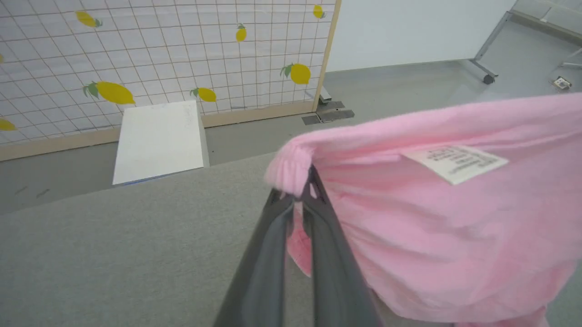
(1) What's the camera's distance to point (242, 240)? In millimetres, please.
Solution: 280 mm.
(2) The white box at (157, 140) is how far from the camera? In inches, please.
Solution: 25.4 in.
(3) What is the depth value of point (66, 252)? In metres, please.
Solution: 0.257 m.
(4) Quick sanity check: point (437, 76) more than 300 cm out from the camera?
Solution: No.
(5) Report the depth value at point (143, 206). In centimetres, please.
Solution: 30.4 cm.
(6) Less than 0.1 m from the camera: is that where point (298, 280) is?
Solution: No.
